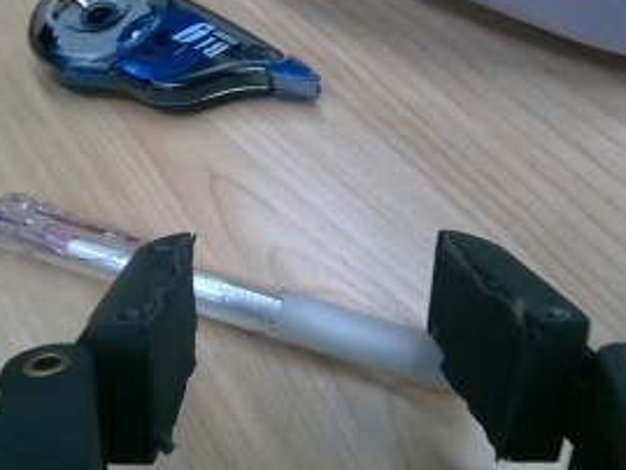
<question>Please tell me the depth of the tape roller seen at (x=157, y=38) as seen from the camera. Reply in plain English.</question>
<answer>Approximately 6.2 inches.</answer>
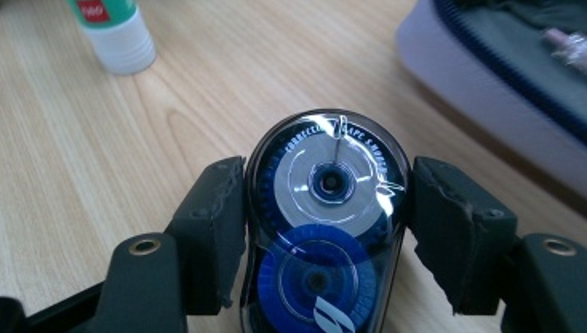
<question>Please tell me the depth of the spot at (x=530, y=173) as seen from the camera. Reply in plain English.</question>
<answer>Approximately 5.1 inches.</answer>
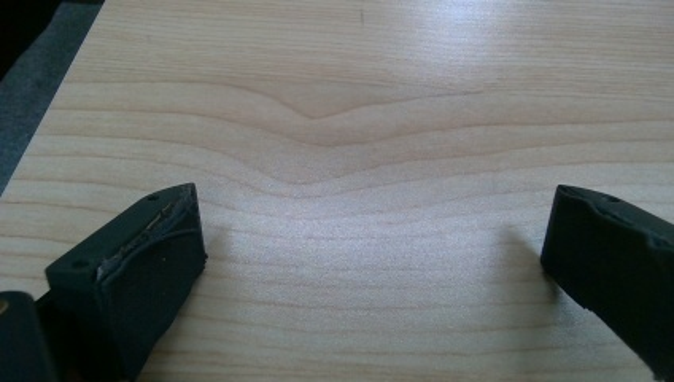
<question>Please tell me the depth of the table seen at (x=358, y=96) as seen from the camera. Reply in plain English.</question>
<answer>Approximately 4.7 inches.</answer>
